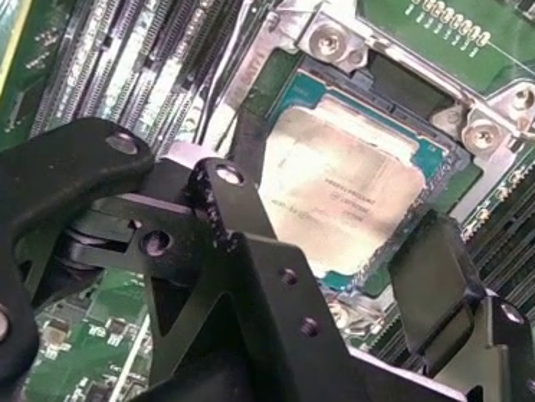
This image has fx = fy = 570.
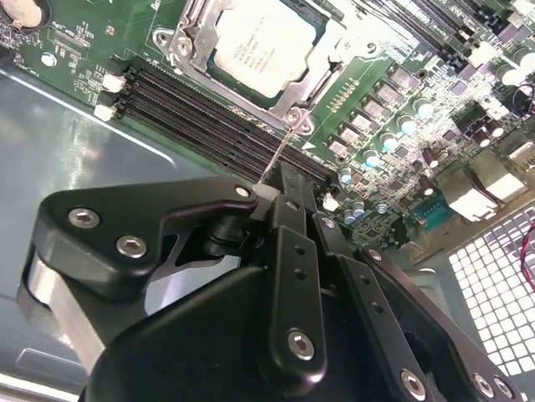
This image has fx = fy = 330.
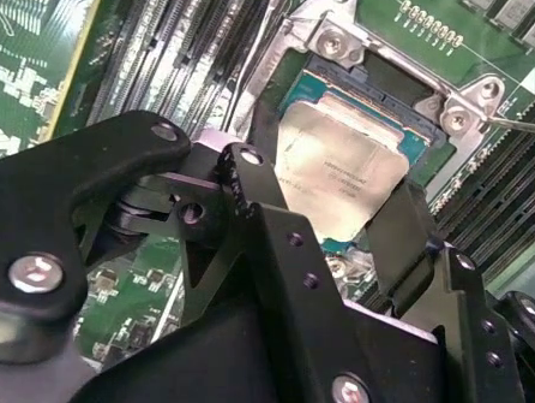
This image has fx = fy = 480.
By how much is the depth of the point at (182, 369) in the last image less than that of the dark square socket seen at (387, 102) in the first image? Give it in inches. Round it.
3
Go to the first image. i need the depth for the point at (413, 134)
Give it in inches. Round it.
6
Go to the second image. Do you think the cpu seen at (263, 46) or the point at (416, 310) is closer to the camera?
point at (416, 310)
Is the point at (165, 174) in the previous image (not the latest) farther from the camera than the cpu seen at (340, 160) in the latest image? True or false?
True.
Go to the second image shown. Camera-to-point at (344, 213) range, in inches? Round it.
10
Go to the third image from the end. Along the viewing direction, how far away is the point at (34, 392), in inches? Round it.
8
